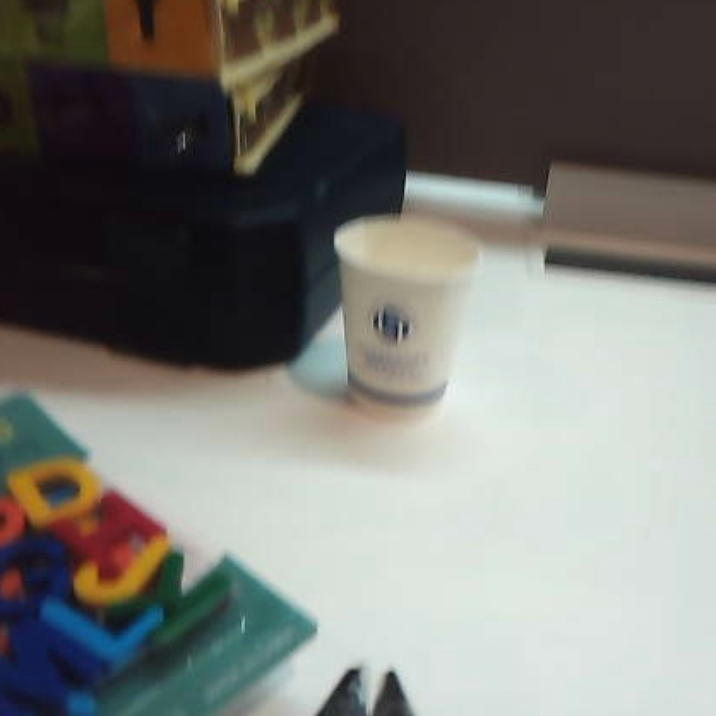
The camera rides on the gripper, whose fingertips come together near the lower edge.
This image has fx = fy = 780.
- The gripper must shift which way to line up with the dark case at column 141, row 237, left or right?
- Looks like left.
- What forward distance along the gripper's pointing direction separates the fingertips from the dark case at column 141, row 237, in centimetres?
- Around 31.8 centimetres forward.
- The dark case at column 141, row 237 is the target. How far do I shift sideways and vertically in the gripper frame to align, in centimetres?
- Move 14.8 centimetres left and 4.4 centimetres down.
